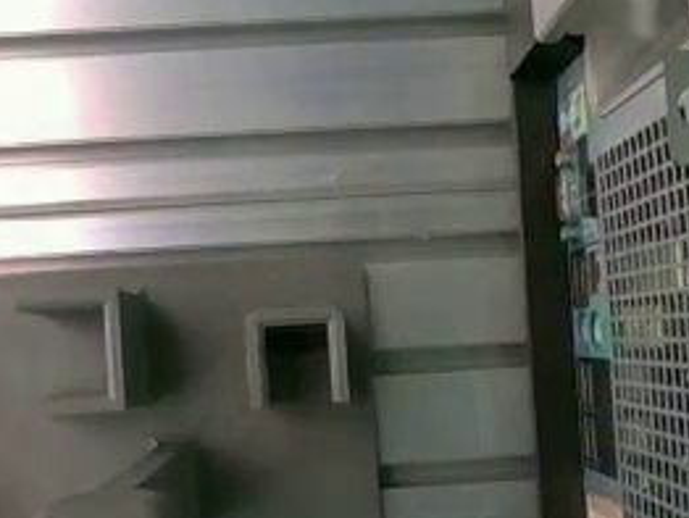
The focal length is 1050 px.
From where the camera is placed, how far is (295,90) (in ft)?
1.226

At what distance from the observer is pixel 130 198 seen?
0.369m

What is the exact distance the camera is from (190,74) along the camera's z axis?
1.223 ft

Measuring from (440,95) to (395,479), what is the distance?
0.137 meters

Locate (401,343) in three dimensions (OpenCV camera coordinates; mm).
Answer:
(20, 30, 369)

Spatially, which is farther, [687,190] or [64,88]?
[64,88]

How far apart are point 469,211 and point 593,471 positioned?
0.100 m

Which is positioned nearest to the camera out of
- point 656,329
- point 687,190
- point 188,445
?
point 687,190

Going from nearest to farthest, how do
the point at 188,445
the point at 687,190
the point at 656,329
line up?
1. the point at 687,190
2. the point at 656,329
3. the point at 188,445

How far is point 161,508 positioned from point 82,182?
174mm

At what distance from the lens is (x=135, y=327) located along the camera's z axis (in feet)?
1.132

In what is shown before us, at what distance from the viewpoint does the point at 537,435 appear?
352mm

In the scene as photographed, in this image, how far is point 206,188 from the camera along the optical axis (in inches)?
14.57

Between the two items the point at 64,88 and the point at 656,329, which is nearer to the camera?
the point at 656,329

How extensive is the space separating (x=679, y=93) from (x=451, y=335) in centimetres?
16.4

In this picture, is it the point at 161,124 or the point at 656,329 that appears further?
the point at 161,124

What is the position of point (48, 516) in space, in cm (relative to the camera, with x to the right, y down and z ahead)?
(-6.3, 5.5, 22.0)

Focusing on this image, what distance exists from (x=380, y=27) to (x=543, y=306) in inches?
4.53

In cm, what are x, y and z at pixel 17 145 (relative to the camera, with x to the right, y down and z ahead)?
(-11.6, -4.0, 36.8)

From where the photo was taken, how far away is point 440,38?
37.8cm

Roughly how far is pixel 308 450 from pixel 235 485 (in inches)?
1.10

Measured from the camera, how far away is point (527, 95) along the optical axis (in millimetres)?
359

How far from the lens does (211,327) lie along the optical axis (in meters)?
0.364
